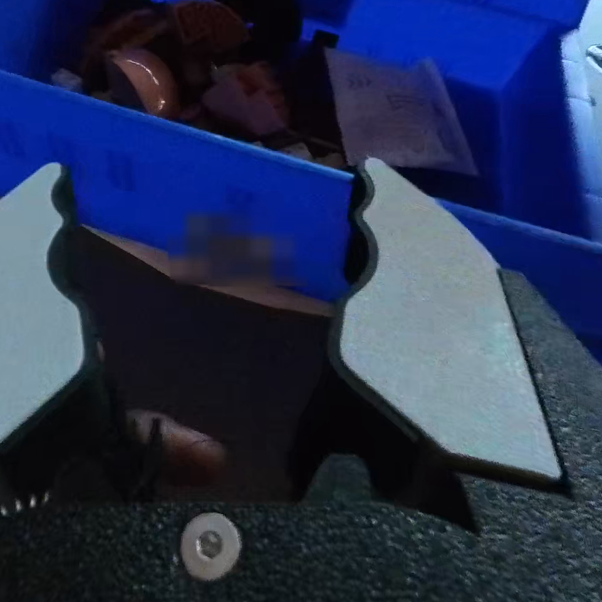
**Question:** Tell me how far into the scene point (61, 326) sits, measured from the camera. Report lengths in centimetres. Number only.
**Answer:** 7.6

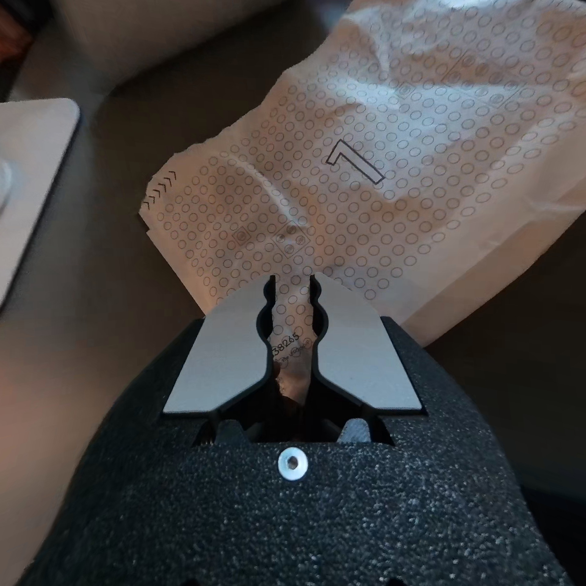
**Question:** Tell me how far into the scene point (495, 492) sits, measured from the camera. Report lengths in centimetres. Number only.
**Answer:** 4.8

